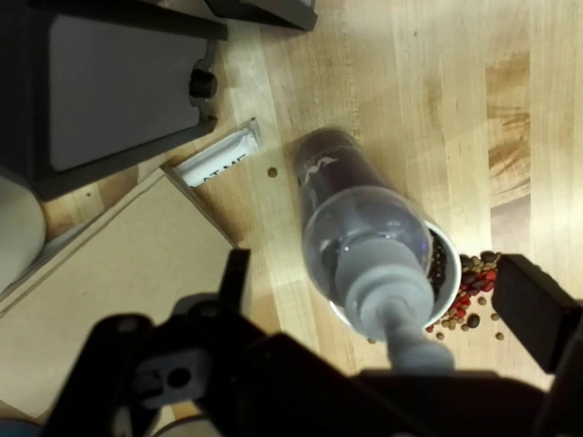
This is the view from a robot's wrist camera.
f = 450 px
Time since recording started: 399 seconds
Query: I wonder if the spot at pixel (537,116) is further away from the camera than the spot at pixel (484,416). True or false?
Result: true
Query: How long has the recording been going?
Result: 399 seconds
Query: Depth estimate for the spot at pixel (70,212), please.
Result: 317 millimetres
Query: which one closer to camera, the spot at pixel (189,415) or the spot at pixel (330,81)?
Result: the spot at pixel (330,81)
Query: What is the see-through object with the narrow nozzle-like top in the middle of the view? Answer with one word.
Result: Bottle
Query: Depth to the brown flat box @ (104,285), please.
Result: 303 millimetres
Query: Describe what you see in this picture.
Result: A dark gripper reaches over a light wooden surface where a clear and purplish bottle with a pump-like top stands by a white round container. Small red, brown and dark bits are scattered beside the container. A flat brown box, a small white packet and some black equipment are on the left.
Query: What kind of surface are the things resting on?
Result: A light wooden tabletop
